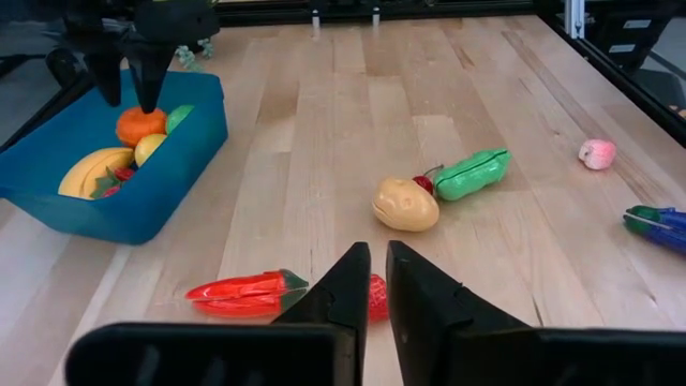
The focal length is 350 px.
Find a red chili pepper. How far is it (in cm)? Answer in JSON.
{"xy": [272, 283], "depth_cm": 23.6}
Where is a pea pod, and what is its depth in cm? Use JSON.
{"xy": [479, 171], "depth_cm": 31.1}
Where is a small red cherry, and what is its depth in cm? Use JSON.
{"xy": [422, 180], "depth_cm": 31.4}
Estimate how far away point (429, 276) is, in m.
0.079
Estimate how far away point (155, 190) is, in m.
0.286
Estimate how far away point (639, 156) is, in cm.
35.9
